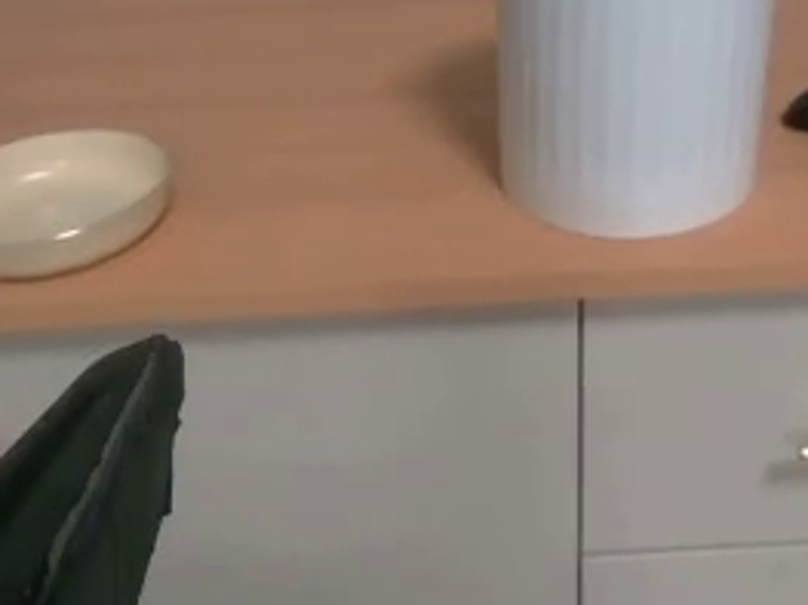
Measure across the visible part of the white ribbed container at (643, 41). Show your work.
True span ≈ 12.6 cm
Opposite edges: (502, 41), (766, 41)
Apparent span = 766 − 502 = 264 px
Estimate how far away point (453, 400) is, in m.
0.55
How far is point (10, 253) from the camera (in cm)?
49.0
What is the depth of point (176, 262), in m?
0.51
